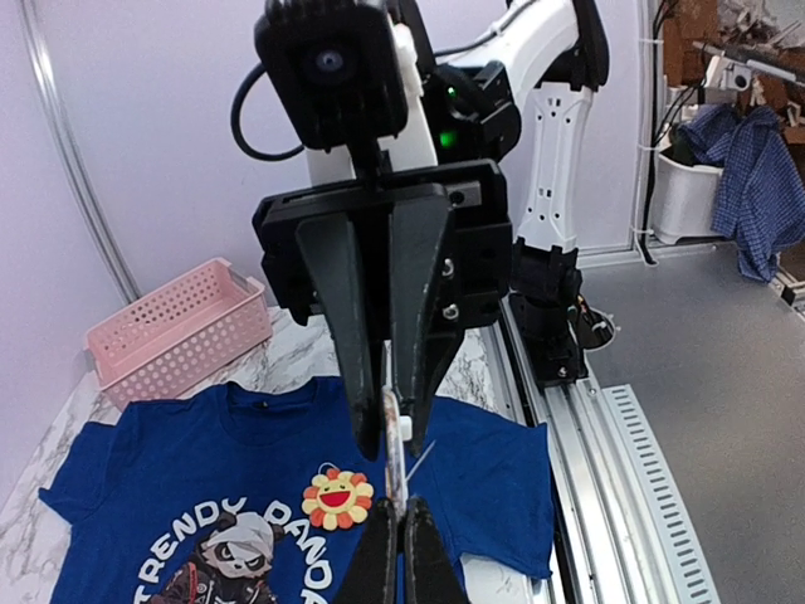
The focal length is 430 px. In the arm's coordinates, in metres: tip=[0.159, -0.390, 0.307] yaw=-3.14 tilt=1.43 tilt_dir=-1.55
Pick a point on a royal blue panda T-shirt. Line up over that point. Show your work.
Royal blue panda T-shirt: pixel (228, 496)
Where the gripper would land: (400, 516)
Offset right in the image ≈ -0.231 m
Offset up in the image ≈ 0.174 m
Image right, in the arm's axes = (cos(yaw), sin(yaw)) = (cos(-3.14), sin(-3.14)) = (-1.000, -0.002)
Image up, in the arm's axes = (-sin(yaw), cos(yaw)) = (0.002, -1.000)
Move = offset right × image right + offset up × image up = -0.231 × (-1.000, -0.002) + 0.174 × (0.002, -1.000) = (0.231, -0.174) m
Target = tip + move = (0.159, -0.390) + (0.231, -0.174) = (0.390, -0.564) m
Distance to move = √(0.231² + (-0.174)²) = 0.289 m
Lined up before moving (within 0.02 m)? 0.289 ≥ 0.02, so no
